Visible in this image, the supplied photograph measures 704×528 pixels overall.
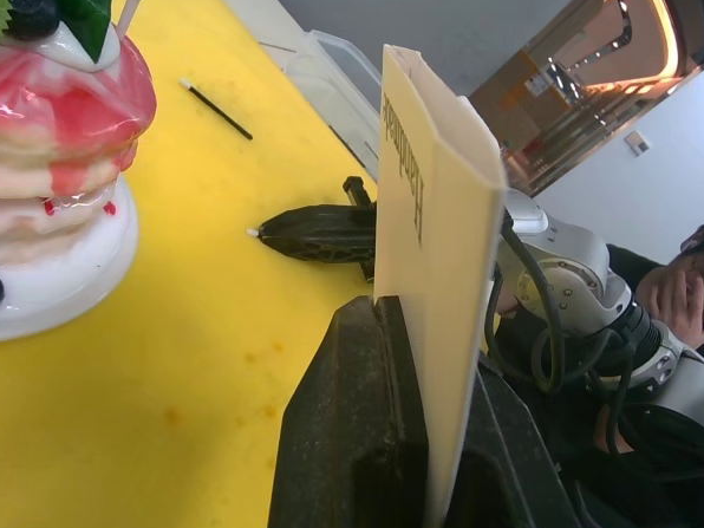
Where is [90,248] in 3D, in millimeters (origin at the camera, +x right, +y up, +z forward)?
(-90, 5, 158)

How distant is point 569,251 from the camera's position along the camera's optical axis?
0.934 feet

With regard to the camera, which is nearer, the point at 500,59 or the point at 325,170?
the point at 325,170

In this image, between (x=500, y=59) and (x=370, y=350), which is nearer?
(x=370, y=350)

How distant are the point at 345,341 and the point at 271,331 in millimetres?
160

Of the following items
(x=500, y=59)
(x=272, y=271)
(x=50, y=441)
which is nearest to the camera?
(x=50, y=441)

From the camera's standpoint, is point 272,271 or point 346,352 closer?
point 346,352

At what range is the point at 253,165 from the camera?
1.013ft

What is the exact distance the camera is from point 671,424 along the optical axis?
0.307 metres

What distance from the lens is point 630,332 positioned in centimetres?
30.5

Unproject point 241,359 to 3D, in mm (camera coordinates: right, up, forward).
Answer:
(-48, -41, 199)

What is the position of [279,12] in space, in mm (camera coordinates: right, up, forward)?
(-101, 344, 638)

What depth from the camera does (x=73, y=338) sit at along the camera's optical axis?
152mm

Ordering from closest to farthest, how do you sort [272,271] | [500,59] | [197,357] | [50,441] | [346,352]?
[346,352] → [50,441] → [197,357] → [272,271] → [500,59]

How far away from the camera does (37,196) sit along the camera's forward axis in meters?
0.124

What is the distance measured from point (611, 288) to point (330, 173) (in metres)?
0.229

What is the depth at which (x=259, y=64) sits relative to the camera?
1.431 feet

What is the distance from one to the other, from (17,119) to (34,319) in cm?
6.4

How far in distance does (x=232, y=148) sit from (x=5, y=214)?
0.191 m

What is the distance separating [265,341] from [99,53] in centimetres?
13.5

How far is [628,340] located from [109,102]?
1.048 feet

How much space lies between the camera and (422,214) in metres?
0.064

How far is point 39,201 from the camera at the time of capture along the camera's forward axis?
0.128m
